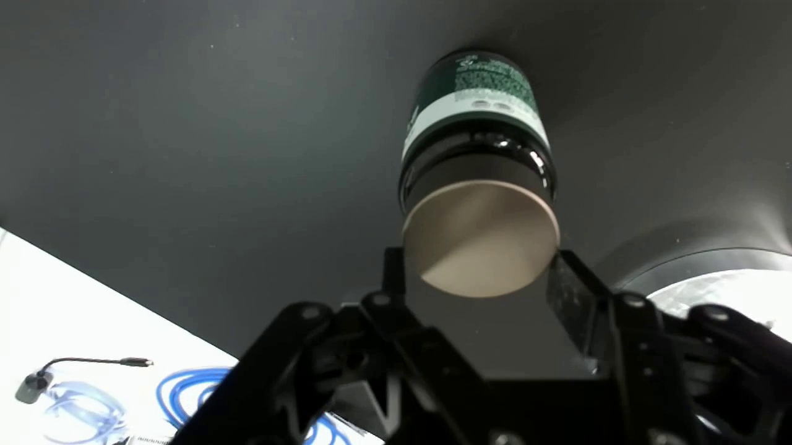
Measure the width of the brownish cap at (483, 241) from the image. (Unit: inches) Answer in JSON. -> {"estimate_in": 2.0}
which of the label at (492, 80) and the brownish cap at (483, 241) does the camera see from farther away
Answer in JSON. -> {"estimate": "label"}
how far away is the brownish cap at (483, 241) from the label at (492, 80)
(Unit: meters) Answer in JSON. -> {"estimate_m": 0.078}
